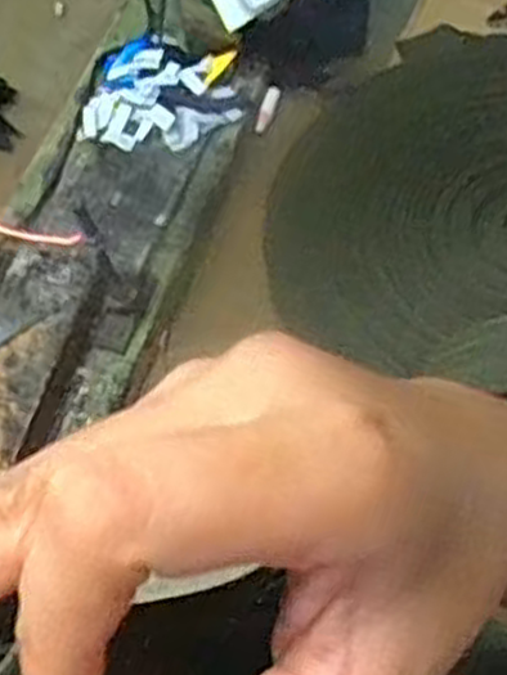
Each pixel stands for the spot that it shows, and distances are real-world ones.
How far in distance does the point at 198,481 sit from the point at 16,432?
33.3 centimetres

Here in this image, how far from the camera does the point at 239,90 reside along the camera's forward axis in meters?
0.573

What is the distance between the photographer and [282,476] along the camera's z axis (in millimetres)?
131

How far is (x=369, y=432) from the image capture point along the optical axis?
141 millimetres

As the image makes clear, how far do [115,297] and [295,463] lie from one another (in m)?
0.363

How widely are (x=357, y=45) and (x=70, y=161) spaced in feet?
0.655

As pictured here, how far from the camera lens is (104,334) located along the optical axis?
490mm

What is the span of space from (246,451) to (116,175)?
440 millimetres

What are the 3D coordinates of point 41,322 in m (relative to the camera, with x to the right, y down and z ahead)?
(-0.101, -0.007, 0.471)

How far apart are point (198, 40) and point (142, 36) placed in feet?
0.110

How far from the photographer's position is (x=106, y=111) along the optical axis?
57.4 centimetres

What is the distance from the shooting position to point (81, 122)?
22.51 inches

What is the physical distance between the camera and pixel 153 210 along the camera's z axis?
0.537 metres

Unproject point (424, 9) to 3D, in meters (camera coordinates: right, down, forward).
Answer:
(0.106, -0.202, 0.615)

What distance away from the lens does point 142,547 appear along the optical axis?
121 mm

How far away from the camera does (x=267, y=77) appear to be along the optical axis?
590 millimetres

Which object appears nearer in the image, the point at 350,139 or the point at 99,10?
the point at 350,139

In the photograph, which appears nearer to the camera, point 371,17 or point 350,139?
point 350,139

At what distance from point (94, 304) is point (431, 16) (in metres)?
0.287

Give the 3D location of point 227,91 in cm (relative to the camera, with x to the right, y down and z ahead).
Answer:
(-1.4, -13.8, 56.6)
